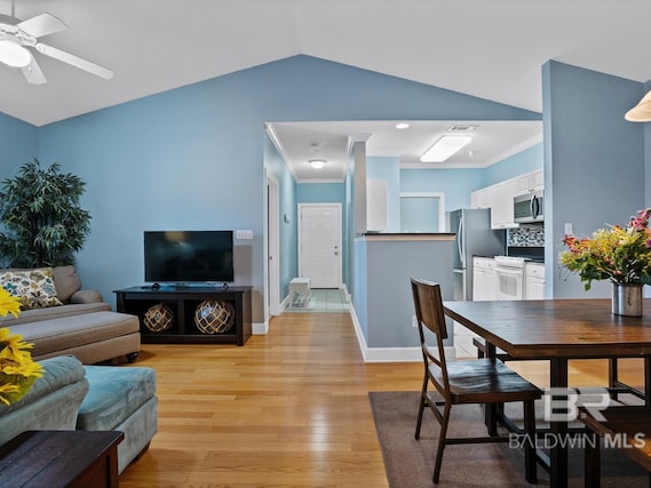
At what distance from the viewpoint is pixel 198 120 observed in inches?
174

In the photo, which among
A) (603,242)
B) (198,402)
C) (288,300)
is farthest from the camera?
(288,300)

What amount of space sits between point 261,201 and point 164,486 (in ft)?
10.4

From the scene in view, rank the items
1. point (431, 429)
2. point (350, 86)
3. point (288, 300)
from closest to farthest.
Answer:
1. point (431, 429)
2. point (350, 86)
3. point (288, 300)

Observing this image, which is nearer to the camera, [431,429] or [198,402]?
[431,429]

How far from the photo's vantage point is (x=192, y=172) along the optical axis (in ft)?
14.6

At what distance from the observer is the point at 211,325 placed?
161 inches

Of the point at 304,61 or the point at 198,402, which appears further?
the point at 304,61

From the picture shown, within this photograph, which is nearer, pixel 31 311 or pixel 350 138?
pixel 31 311

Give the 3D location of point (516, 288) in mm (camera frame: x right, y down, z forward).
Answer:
(2365, 551, 4604)

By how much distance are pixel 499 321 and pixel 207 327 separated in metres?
3.21

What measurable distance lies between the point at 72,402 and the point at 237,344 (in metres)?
2.72

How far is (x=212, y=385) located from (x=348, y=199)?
159 inches

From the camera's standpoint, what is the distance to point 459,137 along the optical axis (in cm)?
488

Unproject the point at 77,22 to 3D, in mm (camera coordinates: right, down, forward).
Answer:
(-2045, -1830, 3119)

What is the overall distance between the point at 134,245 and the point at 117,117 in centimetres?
153

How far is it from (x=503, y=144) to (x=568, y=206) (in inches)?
92.0

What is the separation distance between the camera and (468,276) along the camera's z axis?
230 inches

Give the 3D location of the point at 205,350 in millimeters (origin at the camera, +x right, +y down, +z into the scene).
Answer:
(-1240, 1099, 3893)

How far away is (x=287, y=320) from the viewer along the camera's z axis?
5.23 metres

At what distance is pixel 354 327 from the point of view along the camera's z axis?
4.75m

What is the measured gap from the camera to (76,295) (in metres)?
3.91

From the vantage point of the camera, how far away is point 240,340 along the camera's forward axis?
13.2 ft
